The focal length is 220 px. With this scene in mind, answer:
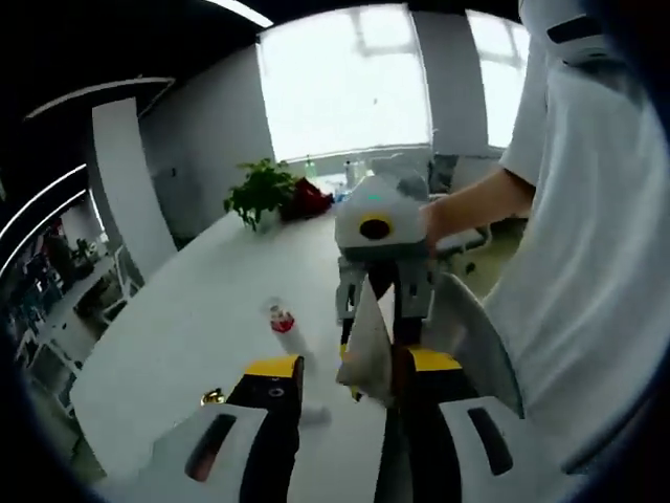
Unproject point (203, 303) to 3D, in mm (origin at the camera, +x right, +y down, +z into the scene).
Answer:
(-464, 177, 640)

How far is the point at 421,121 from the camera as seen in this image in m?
1.93

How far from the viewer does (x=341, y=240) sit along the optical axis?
0.19 metres

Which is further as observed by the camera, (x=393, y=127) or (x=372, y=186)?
(x=393, y=127)

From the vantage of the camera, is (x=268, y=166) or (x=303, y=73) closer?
(x=268, y=166)

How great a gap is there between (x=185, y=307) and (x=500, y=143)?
2.96 metres

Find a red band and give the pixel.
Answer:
[281,320]

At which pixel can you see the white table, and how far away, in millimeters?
(188,346), 482 millimeters

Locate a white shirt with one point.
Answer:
(586, 262)

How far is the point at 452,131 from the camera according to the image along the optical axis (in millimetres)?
1852

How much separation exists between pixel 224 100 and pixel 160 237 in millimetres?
1957

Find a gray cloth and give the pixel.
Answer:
(372, 337)

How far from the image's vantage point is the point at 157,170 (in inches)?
97.52

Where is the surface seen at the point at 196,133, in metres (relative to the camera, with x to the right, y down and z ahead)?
(-1.922, -1.576, 2.205)

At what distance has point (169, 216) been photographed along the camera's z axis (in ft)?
9.46

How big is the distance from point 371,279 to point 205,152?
310.5cm

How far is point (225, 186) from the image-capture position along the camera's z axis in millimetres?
2589

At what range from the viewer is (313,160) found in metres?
2.35

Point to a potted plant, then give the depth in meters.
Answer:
[262,189], 0.944 meters

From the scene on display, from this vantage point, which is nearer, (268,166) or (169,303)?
(169,303)

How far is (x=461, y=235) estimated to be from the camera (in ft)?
4.53

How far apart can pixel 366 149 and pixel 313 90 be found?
900 millimetres
